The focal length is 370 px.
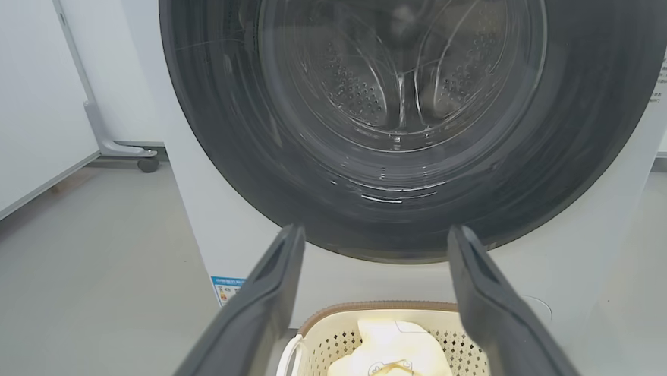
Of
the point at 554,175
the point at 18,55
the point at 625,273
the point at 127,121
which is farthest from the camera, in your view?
the point at 127,121

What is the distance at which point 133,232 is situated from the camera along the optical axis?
972 mm

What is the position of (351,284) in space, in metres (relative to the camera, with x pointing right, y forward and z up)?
(0.027, 0.556, -0.142)

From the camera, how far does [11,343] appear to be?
703 mm

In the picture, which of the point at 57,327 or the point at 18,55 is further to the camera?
the point at 18,55

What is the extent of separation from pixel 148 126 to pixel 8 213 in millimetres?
421

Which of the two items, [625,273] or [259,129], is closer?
[259,129]

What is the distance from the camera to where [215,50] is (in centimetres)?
39.5

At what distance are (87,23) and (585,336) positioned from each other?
1407 millimetres

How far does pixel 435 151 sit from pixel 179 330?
55.2 cm

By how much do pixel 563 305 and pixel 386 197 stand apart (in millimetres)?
314

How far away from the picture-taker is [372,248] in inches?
18.22

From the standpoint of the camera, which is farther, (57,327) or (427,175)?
(57,327)

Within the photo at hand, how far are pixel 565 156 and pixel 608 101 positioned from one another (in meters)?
0.065

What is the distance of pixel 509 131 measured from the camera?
396 mm

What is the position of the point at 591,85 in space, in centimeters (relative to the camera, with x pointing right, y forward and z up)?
(24.2, 32.4, 9.6)

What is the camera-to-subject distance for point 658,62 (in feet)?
0.941

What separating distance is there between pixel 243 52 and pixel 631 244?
2.874 ft

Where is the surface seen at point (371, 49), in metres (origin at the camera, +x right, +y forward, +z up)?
(0.044, 0.427, 0.159)

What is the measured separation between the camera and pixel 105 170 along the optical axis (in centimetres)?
130.3

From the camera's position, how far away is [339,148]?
0.471 metres

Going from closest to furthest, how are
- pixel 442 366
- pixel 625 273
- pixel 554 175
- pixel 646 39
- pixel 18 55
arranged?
pixel 646 39
pixel 554 175
pixel 442 366
pixel 625 273
pixel 18 55

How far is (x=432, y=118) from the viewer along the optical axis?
17.92 inches
